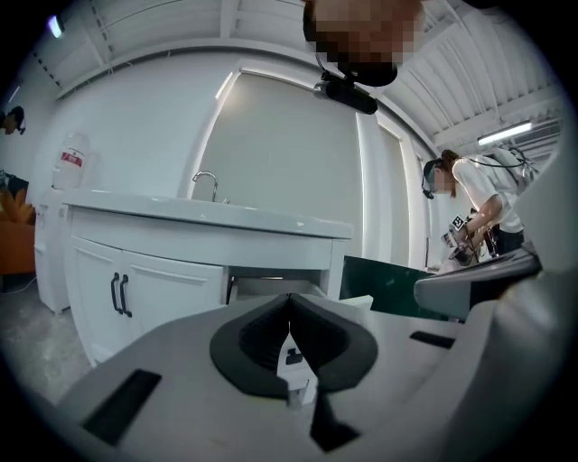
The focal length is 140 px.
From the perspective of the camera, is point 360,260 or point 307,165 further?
point 307,165

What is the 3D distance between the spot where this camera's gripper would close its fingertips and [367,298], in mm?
198

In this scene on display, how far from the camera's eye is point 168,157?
25.42 inches

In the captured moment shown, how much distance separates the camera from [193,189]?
856 millimetres

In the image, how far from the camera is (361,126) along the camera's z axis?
4.369 feet

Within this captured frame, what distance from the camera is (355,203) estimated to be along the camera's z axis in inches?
49.29

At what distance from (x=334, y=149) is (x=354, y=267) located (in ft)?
3.974

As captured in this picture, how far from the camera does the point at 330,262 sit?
38.3 cm

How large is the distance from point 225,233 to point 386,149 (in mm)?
2213

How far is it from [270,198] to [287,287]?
2.419ft

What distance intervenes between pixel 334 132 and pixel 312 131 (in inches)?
11.48

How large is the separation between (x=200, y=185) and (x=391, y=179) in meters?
2.083

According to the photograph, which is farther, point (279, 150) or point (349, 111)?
point (349, 111)

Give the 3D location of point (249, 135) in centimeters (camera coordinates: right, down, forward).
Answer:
(-31.6, -78.7, 98.7)

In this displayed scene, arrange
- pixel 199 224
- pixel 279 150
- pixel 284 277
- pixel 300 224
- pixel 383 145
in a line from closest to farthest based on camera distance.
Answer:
pixel 199 224 < pixel 300 224 < pixel 284 277 < pixel 279 150 < pixel 383 145

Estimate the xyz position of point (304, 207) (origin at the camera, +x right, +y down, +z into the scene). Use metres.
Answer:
(0.139, -0.177, 1.088)

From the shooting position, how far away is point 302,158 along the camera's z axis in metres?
1.108

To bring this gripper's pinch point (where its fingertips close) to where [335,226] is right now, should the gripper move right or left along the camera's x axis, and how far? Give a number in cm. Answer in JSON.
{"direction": "right", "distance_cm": 13.3}

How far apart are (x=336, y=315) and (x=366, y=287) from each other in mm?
537

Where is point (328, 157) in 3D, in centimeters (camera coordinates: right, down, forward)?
(39.0, -69.6, 119.0)

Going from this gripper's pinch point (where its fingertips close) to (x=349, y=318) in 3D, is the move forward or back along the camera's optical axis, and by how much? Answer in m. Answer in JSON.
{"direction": "back", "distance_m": 0.046}

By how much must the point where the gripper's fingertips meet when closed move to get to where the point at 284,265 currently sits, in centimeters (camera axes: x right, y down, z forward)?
(-1.7, 3.8, 22.9)

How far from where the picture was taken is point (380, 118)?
1398 mm

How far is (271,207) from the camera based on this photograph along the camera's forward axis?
3.308ft

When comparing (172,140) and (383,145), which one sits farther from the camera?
(383,145)

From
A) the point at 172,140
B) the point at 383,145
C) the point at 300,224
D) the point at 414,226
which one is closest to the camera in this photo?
the point at 300,224

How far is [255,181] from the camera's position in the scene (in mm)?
984
